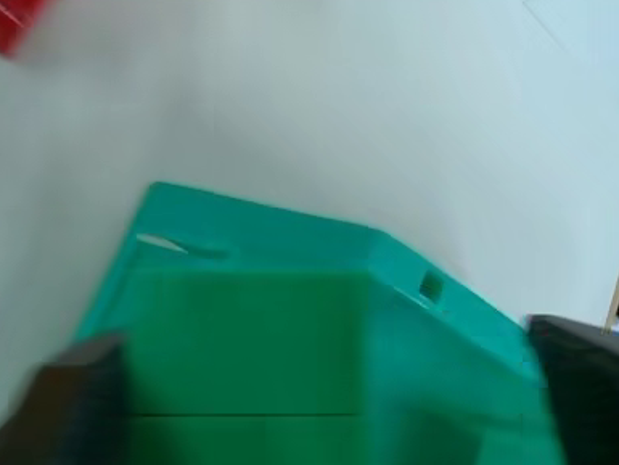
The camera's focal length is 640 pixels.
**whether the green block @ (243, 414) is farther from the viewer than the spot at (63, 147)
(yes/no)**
No.

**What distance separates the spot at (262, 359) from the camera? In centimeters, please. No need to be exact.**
Somewhere near 9 cm.

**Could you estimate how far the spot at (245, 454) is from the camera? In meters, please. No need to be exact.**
It's about 0.09 m away.

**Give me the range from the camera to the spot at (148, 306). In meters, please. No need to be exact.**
0.09 m or so.

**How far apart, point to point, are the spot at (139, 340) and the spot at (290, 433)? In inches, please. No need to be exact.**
Roughly 1 in.

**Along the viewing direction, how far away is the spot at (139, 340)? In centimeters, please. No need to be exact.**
Looks like 9 cm.

